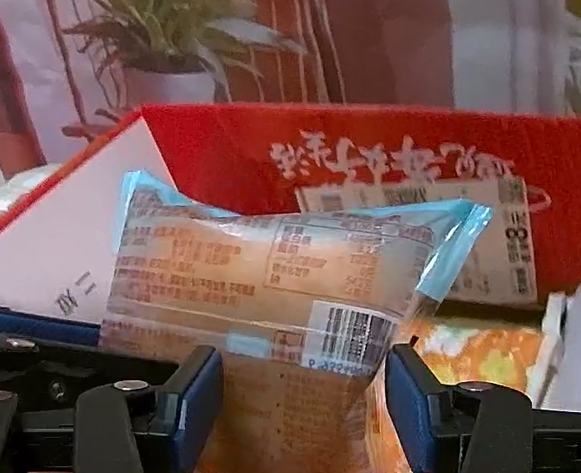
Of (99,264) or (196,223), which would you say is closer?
(196,223)

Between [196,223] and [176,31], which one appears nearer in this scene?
[196,223]

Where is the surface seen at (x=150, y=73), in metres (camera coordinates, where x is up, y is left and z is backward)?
(0.187, 0.162, -0.692)

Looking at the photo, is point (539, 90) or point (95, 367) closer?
point (95, 367)

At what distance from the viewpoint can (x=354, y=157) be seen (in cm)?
33.0

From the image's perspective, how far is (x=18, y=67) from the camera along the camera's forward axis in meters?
0.84

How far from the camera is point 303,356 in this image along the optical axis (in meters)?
0.14

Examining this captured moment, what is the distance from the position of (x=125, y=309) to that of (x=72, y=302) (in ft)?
0.59

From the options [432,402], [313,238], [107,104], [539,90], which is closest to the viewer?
[432,402]

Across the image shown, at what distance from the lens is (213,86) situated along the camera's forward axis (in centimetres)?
64.6

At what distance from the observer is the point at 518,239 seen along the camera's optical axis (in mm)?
311

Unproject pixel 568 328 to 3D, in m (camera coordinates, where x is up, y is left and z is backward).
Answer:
(-0.049, -0.143, -0.299)

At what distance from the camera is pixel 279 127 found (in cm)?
34.2

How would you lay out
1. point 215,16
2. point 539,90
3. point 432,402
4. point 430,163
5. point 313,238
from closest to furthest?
point 432,402, point 313,238, point 430,163, point 539,90, point 215,16

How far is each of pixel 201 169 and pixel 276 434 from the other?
0.27 meters

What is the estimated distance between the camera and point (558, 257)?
0.31m

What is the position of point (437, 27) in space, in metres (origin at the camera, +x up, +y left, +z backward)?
(0.165, -0.116, -0.467)

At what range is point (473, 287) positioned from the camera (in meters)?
0.34

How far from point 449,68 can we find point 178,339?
399mm

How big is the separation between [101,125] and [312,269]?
730 millimetres

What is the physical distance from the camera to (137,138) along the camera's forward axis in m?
0.38

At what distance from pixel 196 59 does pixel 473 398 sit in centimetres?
59.6

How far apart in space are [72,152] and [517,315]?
730 millimetres
